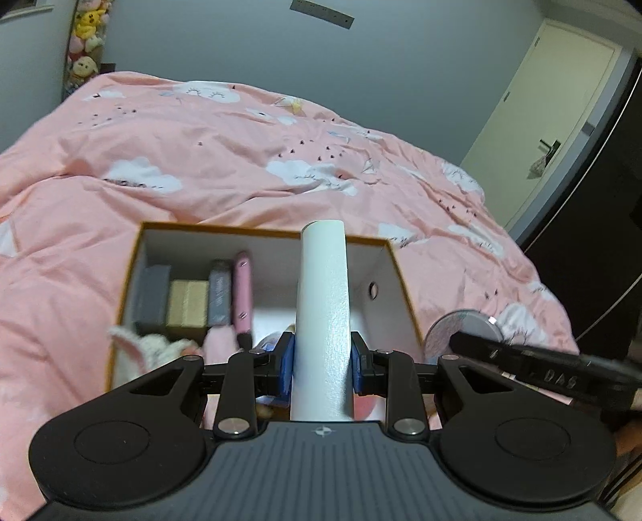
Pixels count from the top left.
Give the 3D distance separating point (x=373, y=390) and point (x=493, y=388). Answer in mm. approx. 45 mm
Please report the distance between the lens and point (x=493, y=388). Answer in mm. approx. 71 mm
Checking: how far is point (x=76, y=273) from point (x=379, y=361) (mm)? approx. 330 mm
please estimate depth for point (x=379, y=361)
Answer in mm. approx. 109 mm
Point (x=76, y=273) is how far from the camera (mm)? approx. 251 mm
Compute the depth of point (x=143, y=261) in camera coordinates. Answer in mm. approx. 293 mm
